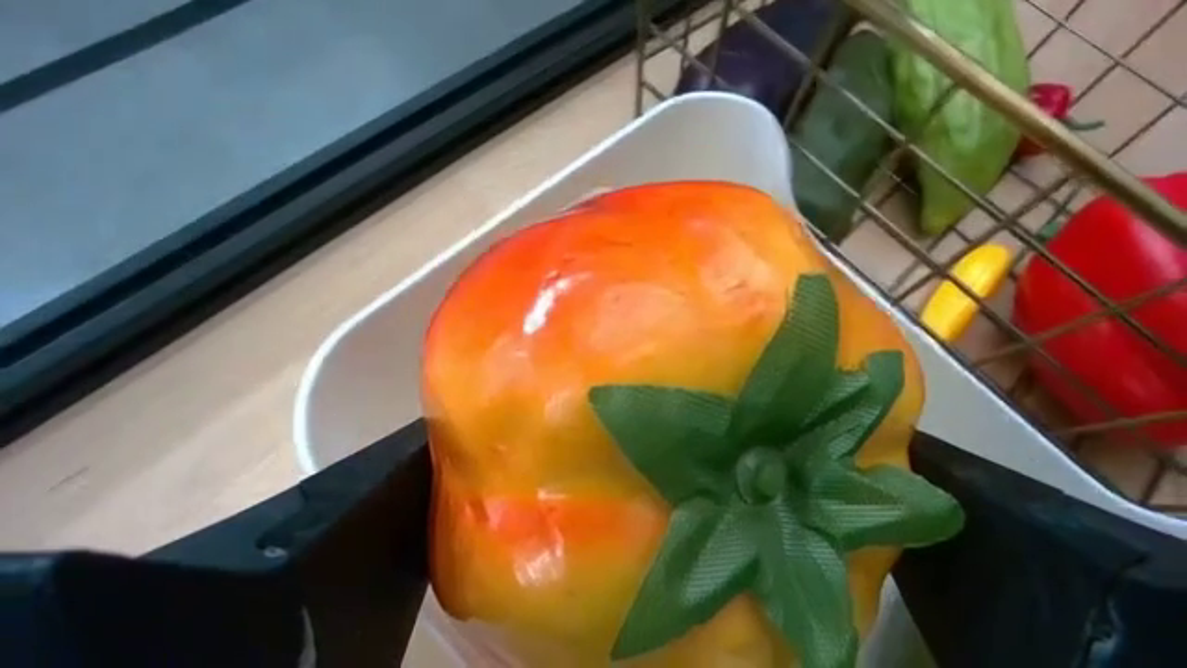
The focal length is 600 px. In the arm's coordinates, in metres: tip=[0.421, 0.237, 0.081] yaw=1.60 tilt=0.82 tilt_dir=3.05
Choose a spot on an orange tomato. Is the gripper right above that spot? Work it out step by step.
Orange tomato: pixel (648, 418)
Spot straight below the gripper: (654, 444)
Gap right in the picture ≈ -0.010 m
Gap up in the picture ≈ -0.012 m, after correcting for the viewing angle (in raw pixels, the point is above the landing spot)
Picture right, in the arm's axes = (cos(yaw), sin(yaw)) = (cos(1.60), sin(1.60)) = (-0.029, 1.000)
Picture up, in the arm's axes = (-sin(yaw), cos(yaw)) = (-1.000, -0.029)
Move = gap right * picture right + gap up * picture up = -0.010 * (-0.029, 1.000) + (-0.012) * (-1.000, -0.029) = (0.012, -0.010) m
Goal = tip + move = (0.421, 0.237) + (0.012, -0.010) = (0.433, 0.227) m
Length of the move = sqrt(0.012^2 + (-0.010)^2) = 0.016 m
Lined up (within 0.02 m)? 0.016 < 0.02, so yes
